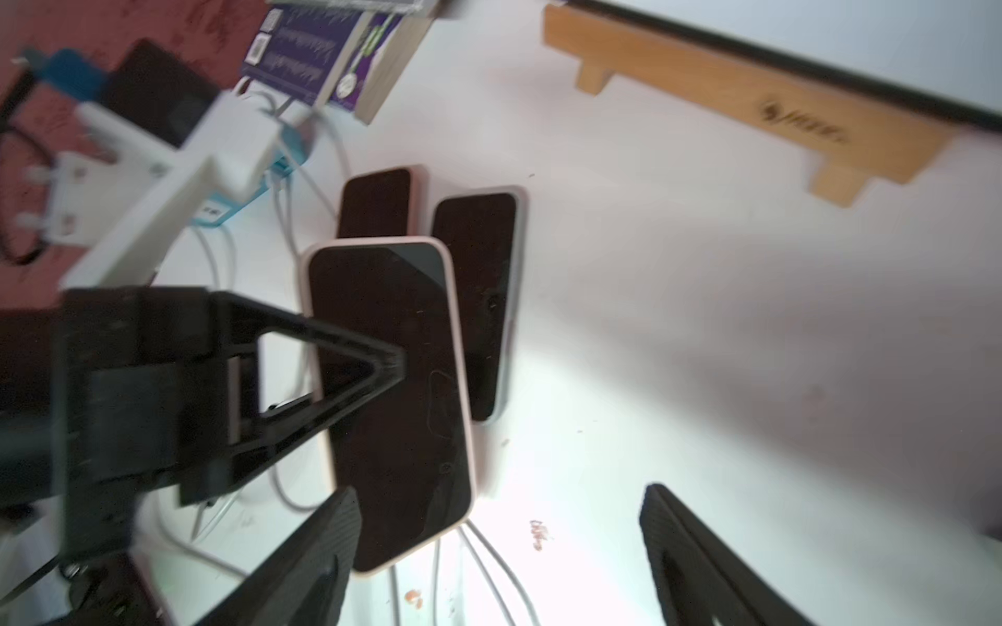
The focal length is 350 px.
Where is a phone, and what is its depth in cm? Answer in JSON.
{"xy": [377, 285], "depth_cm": 18.0}
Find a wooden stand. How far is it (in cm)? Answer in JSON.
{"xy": [874, 140], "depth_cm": 13.0}
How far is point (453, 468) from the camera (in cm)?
19.7
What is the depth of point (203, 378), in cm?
12.2
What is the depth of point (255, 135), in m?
0.140
